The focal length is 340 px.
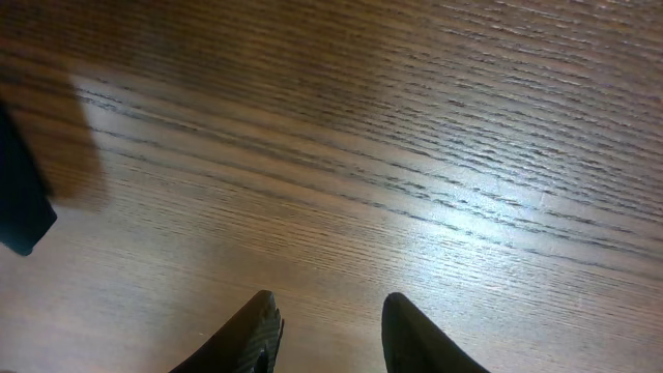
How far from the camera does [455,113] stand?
0.107 m

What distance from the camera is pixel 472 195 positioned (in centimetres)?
12.4

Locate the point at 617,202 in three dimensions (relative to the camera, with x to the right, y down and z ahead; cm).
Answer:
(10.2, 0.6, 11.7)

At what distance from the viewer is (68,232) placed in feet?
0.563

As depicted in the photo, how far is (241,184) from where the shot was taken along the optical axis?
0.445ft

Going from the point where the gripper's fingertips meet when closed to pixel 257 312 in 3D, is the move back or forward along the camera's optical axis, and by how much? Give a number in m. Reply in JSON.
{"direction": "back", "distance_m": 0.017}

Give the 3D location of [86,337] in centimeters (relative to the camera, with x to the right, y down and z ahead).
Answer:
(-17.7, 11.1, 24.4)

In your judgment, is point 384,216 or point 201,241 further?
point 201,241

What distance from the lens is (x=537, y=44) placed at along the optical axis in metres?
0.092

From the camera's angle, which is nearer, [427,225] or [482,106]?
[482,106]

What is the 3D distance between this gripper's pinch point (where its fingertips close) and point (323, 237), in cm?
5.4

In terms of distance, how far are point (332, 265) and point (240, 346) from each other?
97 millimetres

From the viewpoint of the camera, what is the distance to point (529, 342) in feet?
0.567

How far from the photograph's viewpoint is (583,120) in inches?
4.03

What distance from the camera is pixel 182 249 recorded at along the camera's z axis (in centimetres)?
16.6

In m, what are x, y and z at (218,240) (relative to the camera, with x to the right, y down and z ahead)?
(-0.052, 0.026, 0.159)

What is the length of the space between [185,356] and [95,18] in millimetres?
225

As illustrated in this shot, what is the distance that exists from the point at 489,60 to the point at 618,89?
38 mm

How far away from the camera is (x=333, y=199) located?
0.134m

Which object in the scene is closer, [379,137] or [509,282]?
[379,137]

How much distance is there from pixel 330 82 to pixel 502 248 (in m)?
0.097

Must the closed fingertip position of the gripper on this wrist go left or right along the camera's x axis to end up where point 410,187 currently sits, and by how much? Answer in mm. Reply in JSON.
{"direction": "right", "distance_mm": 31}

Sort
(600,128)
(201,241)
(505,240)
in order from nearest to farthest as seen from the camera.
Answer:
(600,128)
(505,240)
(201,241)

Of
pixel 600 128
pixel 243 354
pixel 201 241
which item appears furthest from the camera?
pixel 201 241

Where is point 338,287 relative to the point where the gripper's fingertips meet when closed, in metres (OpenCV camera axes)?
(0.005, 0.016, 0.072)

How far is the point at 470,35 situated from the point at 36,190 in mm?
180

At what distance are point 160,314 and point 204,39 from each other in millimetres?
178
